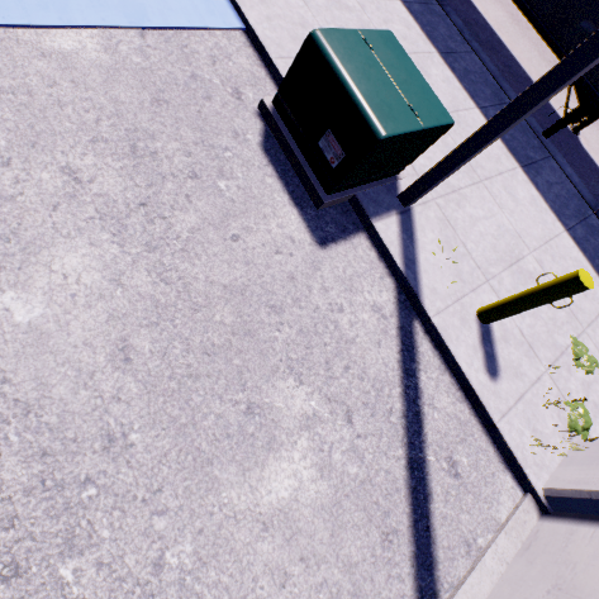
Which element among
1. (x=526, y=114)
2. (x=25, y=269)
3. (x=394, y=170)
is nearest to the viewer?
(x=25, y=269)

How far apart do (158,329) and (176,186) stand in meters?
1.46

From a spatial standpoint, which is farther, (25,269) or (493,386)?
(493,386)

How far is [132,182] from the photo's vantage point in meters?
3.62

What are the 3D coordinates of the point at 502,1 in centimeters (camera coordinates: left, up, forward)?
(-529, 782, 1034)

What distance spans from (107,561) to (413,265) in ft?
12.8

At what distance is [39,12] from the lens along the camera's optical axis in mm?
3700

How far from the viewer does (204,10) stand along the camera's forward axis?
190 inches

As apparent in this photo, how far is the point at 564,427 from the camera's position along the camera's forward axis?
5.00 m

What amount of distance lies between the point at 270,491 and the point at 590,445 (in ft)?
12.1

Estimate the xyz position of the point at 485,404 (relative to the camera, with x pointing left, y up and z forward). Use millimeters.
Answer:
(-1949, -1082, 4547)

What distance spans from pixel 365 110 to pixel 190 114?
1887 mm

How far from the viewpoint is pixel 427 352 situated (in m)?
4.62

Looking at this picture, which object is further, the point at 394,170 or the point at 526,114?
the point at 394,170

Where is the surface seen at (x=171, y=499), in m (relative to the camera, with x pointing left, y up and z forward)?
(0.92, -1.41, 2.97)

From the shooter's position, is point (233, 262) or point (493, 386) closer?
point (233, 262)

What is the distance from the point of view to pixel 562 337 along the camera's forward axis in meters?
5.63

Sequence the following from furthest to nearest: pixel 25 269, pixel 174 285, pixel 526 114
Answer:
pixel 526 114 → pixel 174 285 → pixel 25 269

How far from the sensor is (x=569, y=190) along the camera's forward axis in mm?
7337

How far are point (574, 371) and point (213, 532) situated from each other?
15.8ft

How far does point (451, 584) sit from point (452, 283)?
2935 millimetres

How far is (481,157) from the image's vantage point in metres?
6.40

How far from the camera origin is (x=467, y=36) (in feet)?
25.7
